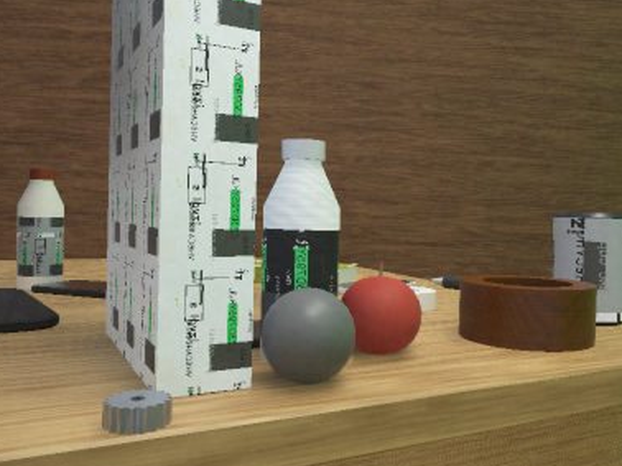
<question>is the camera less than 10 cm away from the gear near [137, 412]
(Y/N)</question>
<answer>N</answer>
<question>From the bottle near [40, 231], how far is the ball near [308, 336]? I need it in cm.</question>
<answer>54 cm</answer>
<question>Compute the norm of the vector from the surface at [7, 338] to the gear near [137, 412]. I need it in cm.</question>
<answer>25 cm</answer>
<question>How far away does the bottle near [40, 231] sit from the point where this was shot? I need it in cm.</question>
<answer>76 cm</answer>
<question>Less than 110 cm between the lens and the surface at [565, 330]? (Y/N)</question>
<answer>Y</answer>
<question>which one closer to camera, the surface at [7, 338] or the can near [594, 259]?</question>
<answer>the surface at [7, 338]</answer>
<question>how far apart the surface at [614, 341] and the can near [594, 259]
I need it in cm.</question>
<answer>10 cm</answer>
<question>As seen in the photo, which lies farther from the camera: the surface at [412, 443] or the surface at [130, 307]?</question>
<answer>the surface at [130, 307]</answer>
